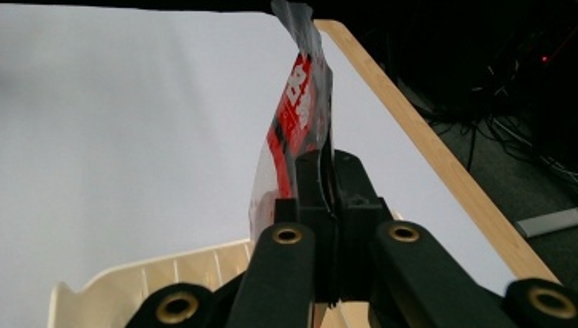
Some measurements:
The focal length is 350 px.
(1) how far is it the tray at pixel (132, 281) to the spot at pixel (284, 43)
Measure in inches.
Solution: 17.6 inches
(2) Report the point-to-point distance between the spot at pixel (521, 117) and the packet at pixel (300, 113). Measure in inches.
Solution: 84.8 inches
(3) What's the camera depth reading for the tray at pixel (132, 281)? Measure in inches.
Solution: 10.0 inches
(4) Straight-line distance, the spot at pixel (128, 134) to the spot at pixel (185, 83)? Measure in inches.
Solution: 4.5 inches
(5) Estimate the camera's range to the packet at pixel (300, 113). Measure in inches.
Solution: 4.8 inches
